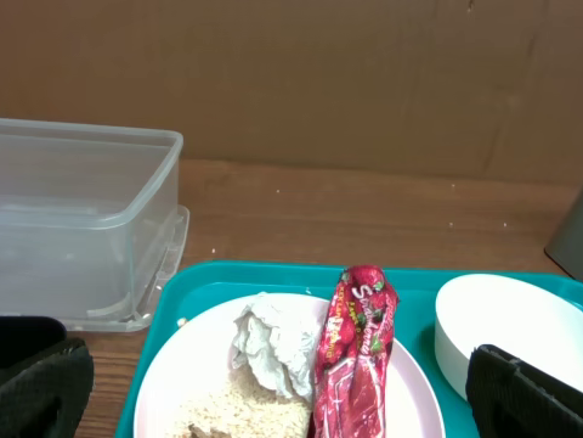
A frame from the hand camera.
<question>Based on the image, should the gripper go right or left to line up with the wrapper?</question>
<answer>right</answer>
<question>i'm wondering: would 20 cm forward leave the fingertips short of the foil? Return a boolean.</question>
<answer>false</answer>
